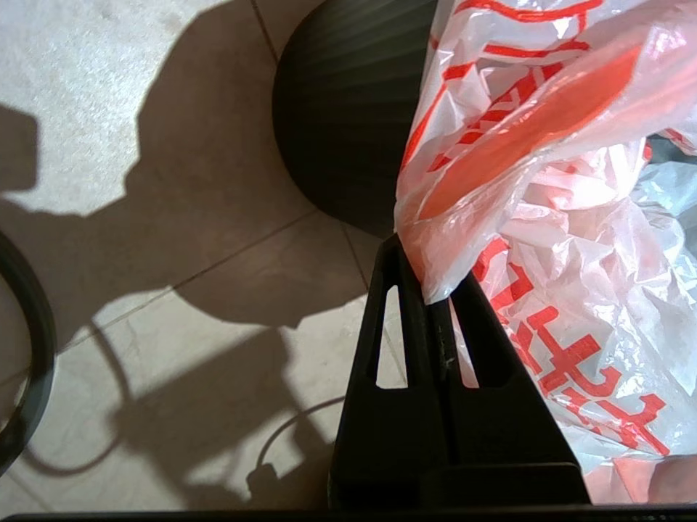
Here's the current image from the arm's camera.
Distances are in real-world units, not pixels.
**Question:** I'm wondering how far pixel (302, 269) is from pixel (181, 376). Roughly is fine.
**Answer:** Roughly 0.13 m in a straight line.

**Question:** I'm wondering how far pixel (104, 403) is from pixel (218, 412). Roughly is fine.
**Answer:** Roughly 0.09 m in a straight line.

**Question:** I'm wondering how far pixel (188, 66) is from pixel (54, 65). Roughly is fine.
**Answer:** Roughly 0.08 m in a straight line.

**Question:** Tell me the distance from the viewpoint to pixel (54, 65). Roughly is fine.
**Answer:** That's 0.31 m.

**Question:** What distance separates pixel (302, 269) from the camera? Roughly is fine.
**Answer:** Roughly 0.43 m from the viewpoint.

**Question:** Estimate how far from the lens pixel (104, 403) is. Roughly is fine.
**Answer:** The camera is 0.37 m from pixel (104, 403).

**Question:** I want to know how far pixel (188, 66) is from the camera. Roughly is fine.
**Answer:** Somewhere near 0.35 m.

**Question:** Quick one: depth of pixel (181, 376)? Roughly is fine.
**Answer:** It's roughly 0.39 m from the lens.

